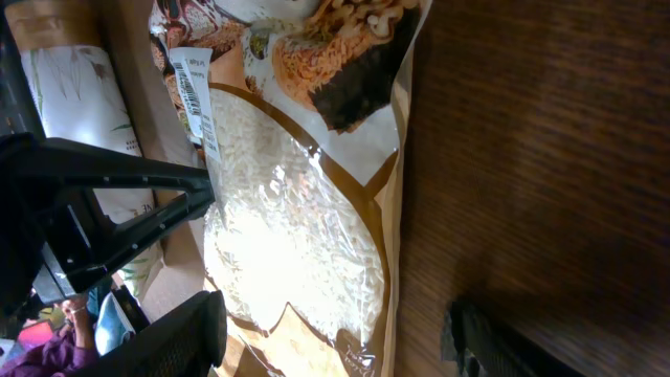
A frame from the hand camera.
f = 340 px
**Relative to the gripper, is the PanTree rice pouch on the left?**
yes

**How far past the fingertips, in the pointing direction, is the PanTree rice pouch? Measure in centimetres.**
about 1.5 cm

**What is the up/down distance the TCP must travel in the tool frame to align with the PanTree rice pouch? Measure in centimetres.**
6.2 cm up

